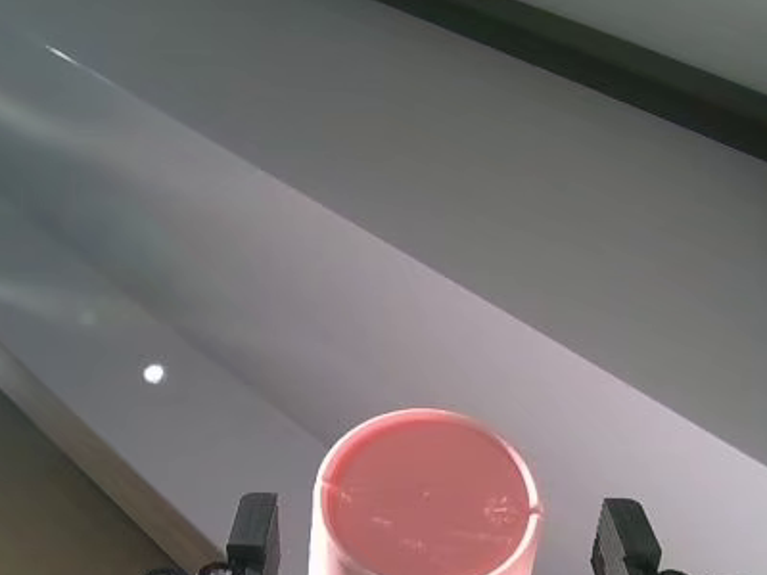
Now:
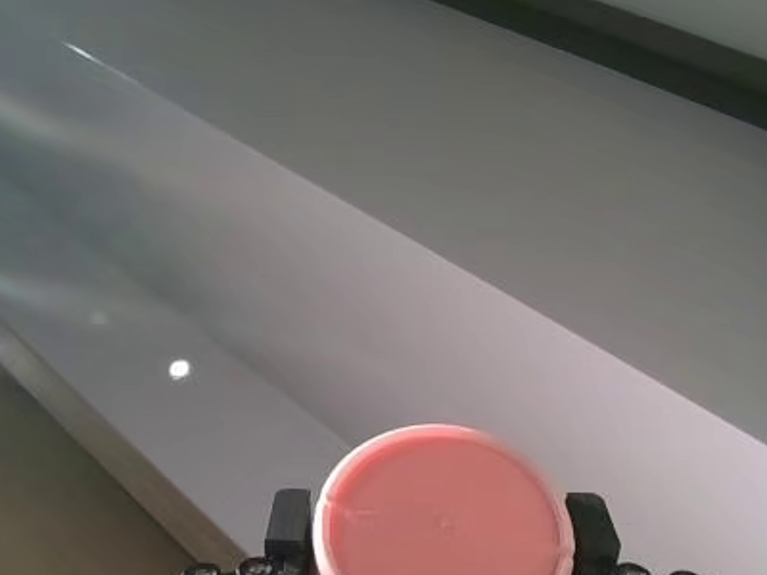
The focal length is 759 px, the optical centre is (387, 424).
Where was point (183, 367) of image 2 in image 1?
[157, 371]
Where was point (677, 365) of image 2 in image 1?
[649, 370]
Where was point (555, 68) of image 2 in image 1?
[532, 83]
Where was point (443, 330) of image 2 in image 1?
[424, 335]
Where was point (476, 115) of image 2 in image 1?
[456, 128]
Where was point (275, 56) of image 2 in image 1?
[259, 65]
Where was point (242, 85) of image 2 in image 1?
[227, 93]
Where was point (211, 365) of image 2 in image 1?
[188, 368]
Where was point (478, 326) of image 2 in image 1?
[458, 332]
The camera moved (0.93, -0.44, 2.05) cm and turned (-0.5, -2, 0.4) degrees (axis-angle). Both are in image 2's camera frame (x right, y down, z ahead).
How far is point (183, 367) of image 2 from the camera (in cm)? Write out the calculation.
Match in image 1: (157, 371)
Lens distortion: small
With the camera's turn undone = (157, 371) rotated by (0.5, 2, -0.4) degrees = (185, 366)
Shift in x = 185 - 183 = 2 px, too small to triangulate
Estimated depth: about 135.1 cm
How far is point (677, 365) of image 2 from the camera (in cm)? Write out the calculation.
Match in image 1: (649, 370)
Lens distortion: small
With the camera's turn undone = (649, 370) rotated by (0.5, 2, -0.4) degrees = (679, 361)
Shift in y = 361 - 365 = -4 px, too small to triangulate
Estimated depth: about 62.4 cm
